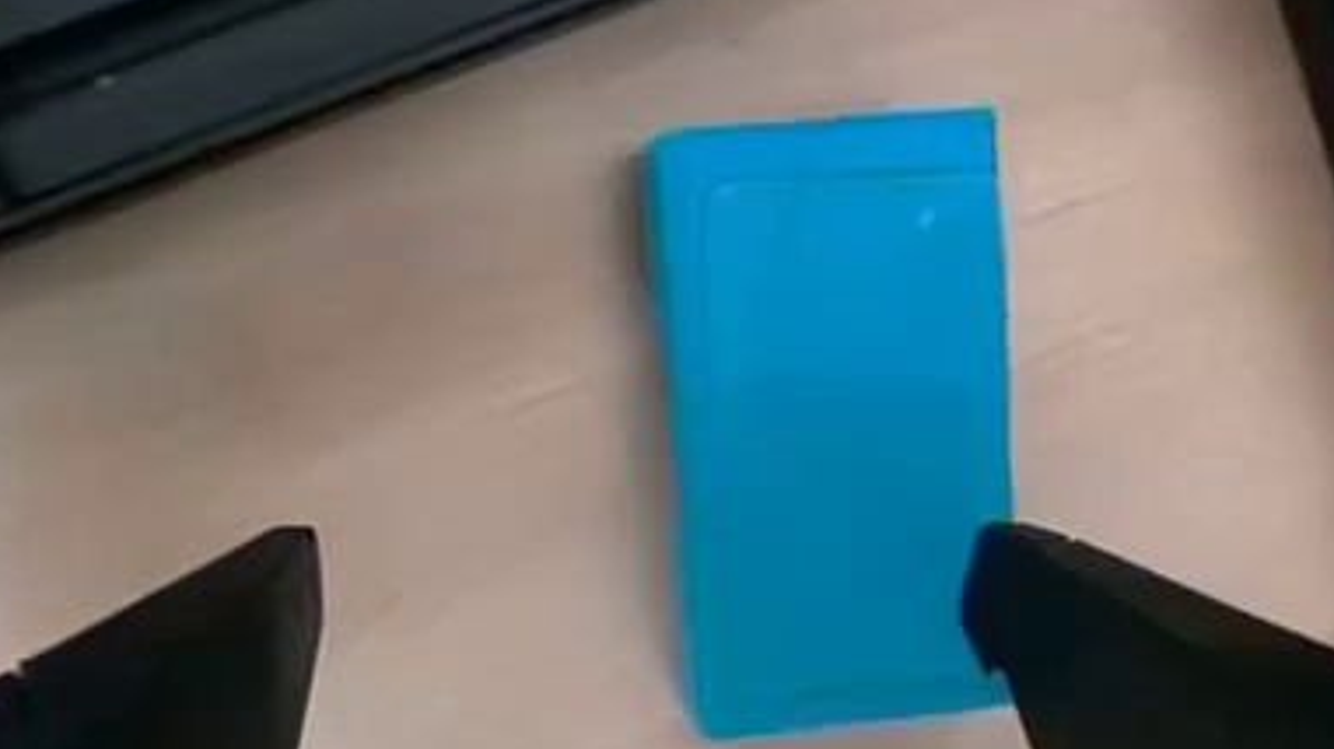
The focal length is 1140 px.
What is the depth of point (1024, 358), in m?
0.126
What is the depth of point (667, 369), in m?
0.117
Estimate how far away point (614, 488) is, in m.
0.122
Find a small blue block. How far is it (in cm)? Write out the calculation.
Position in the image: (824, 225)
Edge pixels: (818, 124), (862, 718)
Size in the image = √((862 - 818)² + (718 - 124)²) = 596 px
Physical size ≈ 6.2 cm
Depth = focal length × physical size / size in the image = 1140 × 6.2 / 596 = 11.9 cm
